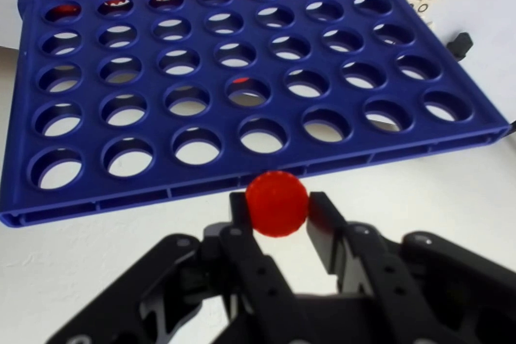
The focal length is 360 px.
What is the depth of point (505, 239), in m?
0.71
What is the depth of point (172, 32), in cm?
23.6
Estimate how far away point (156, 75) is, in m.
0.21
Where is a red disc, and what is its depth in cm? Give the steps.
Pixel: (277, 196)
Edge pixels: (271, 171), (285, 235)
Size in pixels = sqrt((285 - 271)^2 + (235 - 171)^2) = 66 px
Actual size: about 2.9 cm
Distance from the camera = focal length * actual size / size in pixels = 360 * 2.9 / 66 = 15.8 cm
